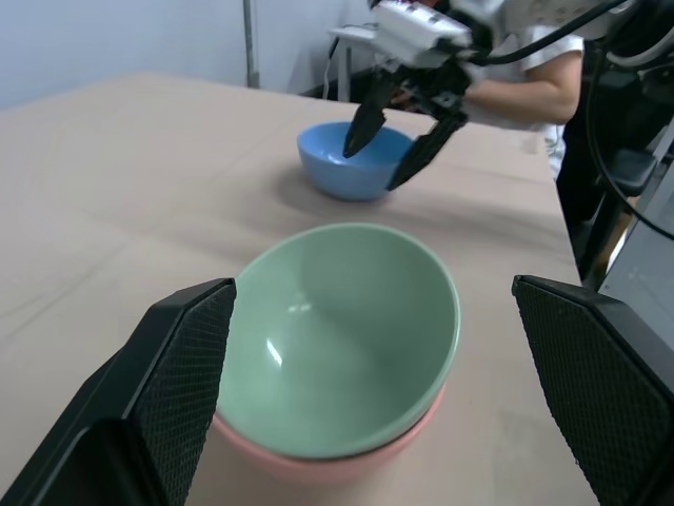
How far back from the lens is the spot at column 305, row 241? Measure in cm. Looks like 25.5cm.
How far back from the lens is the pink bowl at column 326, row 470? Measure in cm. Looks like 17.1cm.
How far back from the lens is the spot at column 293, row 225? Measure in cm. Looks like 41.1cm.
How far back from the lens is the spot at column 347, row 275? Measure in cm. Looks like 25.9cm.
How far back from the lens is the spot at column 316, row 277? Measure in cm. Looks like 26.1cm.
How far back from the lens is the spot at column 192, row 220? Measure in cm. Looks like 41.1cm.
